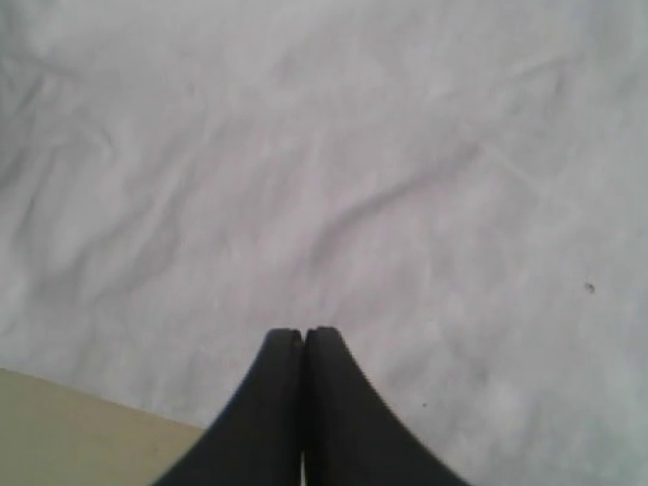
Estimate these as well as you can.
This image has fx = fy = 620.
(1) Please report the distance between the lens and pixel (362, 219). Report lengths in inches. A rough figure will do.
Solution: Around 8 in
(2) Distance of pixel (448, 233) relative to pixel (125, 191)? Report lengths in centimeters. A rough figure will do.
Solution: Around 11 cm
